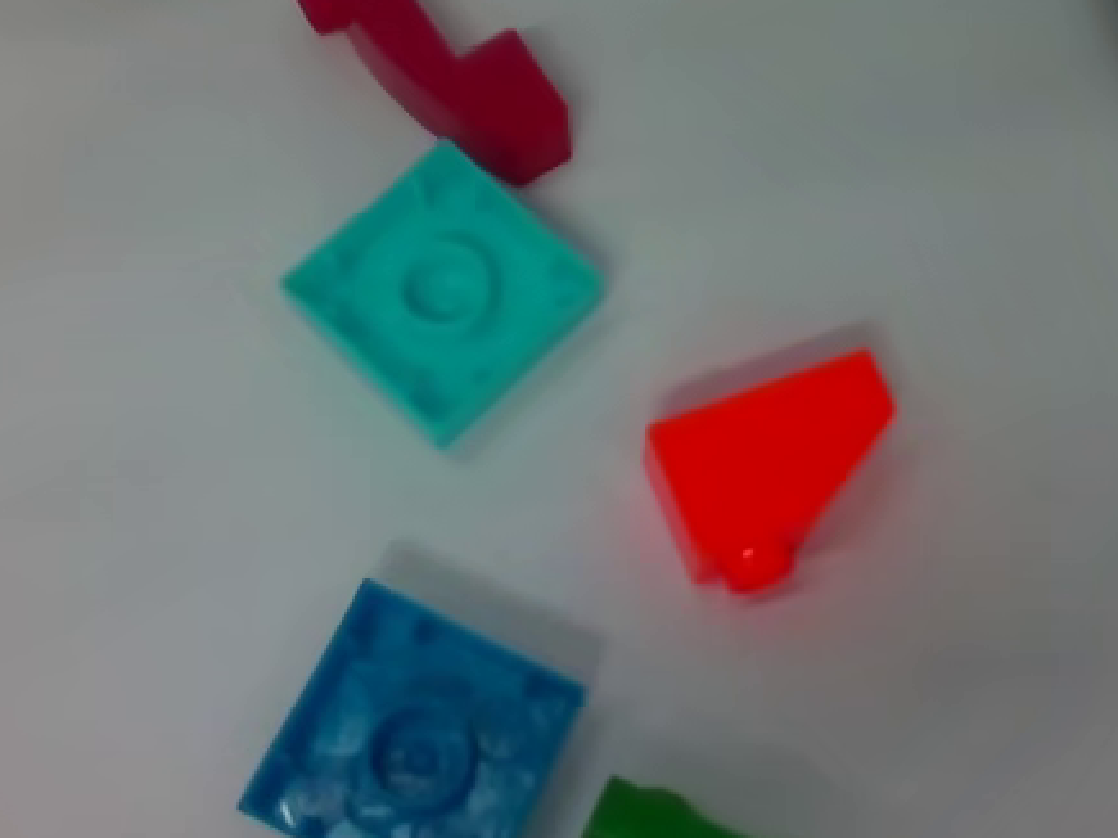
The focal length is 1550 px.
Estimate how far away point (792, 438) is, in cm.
19.9
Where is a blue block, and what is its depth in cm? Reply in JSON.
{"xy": [407, 767], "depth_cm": 19.0}
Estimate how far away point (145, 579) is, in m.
0.208
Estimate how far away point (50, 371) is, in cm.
22.0
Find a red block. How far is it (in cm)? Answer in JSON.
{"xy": [487, 98], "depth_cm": 22.2}
